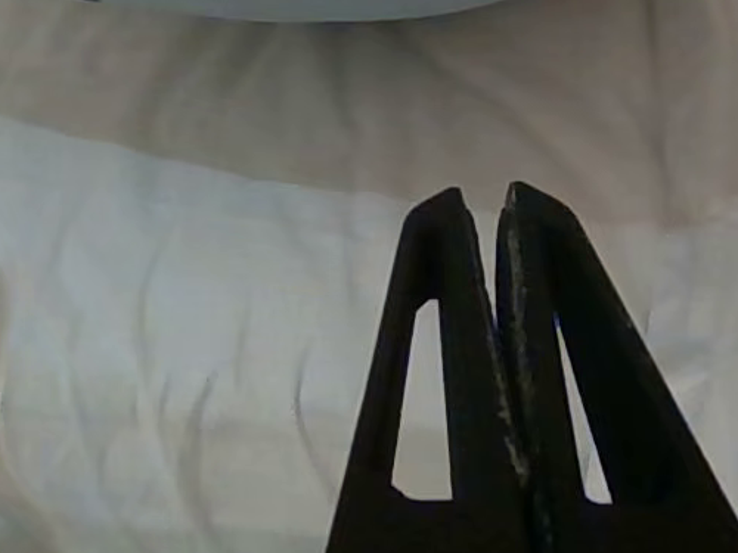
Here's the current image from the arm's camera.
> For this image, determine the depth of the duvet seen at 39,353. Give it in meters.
0.347 meters
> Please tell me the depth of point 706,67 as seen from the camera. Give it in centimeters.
34.8 centimeters
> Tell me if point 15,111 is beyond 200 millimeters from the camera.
Yes
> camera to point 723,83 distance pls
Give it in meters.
0.333 meters
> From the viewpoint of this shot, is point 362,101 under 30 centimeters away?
No
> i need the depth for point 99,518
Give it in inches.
13.6 inches
